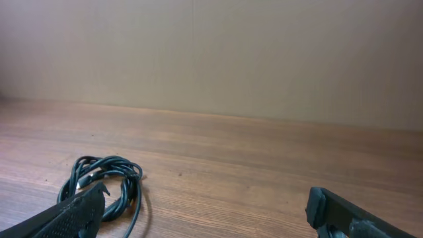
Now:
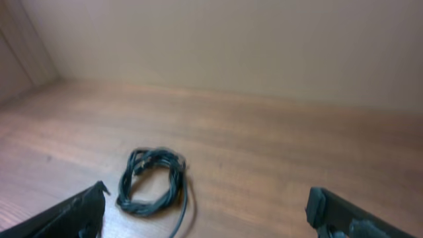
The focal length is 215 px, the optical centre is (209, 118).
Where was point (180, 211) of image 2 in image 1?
[131, 220]
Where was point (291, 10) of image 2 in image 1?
[246, 32]
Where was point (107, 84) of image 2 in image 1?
[60, 103]
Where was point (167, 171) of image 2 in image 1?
[119, 180]
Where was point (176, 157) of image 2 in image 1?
[131, 166]
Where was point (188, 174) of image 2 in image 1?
[143, 183]
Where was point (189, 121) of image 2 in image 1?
[148, 135]
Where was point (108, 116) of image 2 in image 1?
[56, 131]
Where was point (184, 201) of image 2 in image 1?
[137, 209]
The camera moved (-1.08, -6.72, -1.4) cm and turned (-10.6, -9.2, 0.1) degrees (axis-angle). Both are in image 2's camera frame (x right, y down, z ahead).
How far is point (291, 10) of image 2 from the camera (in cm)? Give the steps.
In image 1: (246, 32)
Lens distortion: small
Corrected for the turn = (246, 32) rotated by (10.6, 9.2, -0.1) degrees = (289, -24)
Shift in y = -24 - 10 = -34 px
Pixels from centre = -24 - 118 = -142 px
Depth = (focal length · move down - pixels from centre · move ahead) / shift = (215 · (-6.72) - (-142) · (-1.4)) / (-34) = (-1444.8 - 198.8) / (-34) = -1643.6 / (-34) = 48.3 cm
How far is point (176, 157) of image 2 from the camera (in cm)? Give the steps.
In image 1: (131, 166)
Lens distortion: small
Corrected for the turn = (131, 166) rotated by (10.6, 9.2, -0.1) degrees = (170, 124)
Shift in y = 124 - 157 = -33 px
Pixels from centre = 124 - 118 = 6 px
Depth = (focal length · move down - pixels from centre · move ahead) / shift = (215 · (-6.72) - 6 · (-1.4)) / (-33) = (-1444.8 - (-8.4)) / (-33) = -1436.4 / (-33) = 43.5 cm
